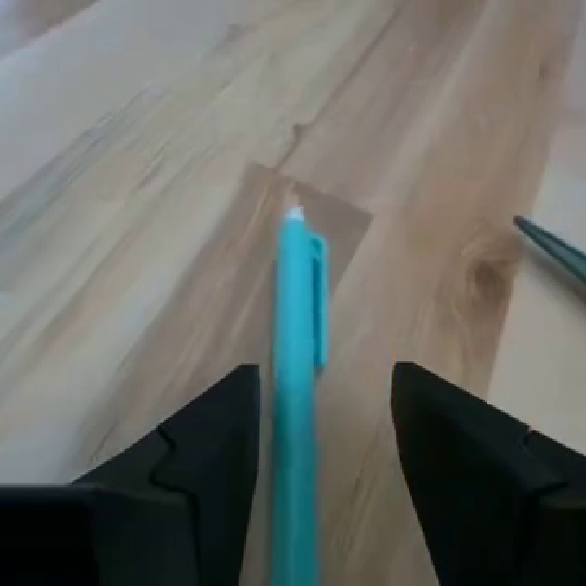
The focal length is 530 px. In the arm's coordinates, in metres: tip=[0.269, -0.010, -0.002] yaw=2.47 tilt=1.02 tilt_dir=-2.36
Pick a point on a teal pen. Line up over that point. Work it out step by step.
Teal pen: pixel (298, 375)
Where the gripper would land: (321, 407)
Gap right in the image ≈ -0.005 m
Gap up in the image ≈ 0.006 m
Image right, in the arm's axes = (cos(yaw), sin(yaw)) = (cos(2.47), sin(2.47)) = (-0.783, 0.622)
Image up, in the arm's axes = (-sin(yaw), cos(yaw)) = (-0.622, -0.783)
Move = gap right × image right + gap up × image up = -0.005 × (-0.783, 0.622) + 0.006 × (-0.622, -0.783) = (0.000, -0.008) m
New position = tip + move = (0.269, -0.010) + (0.000, -0.008) = (0.269, -0.018) m
Distance to move = √(0.000² + (-0.008)²) = 0.008 m
Lined up before the move (within 0.02 m)? 0.008 < 0.02, so yes
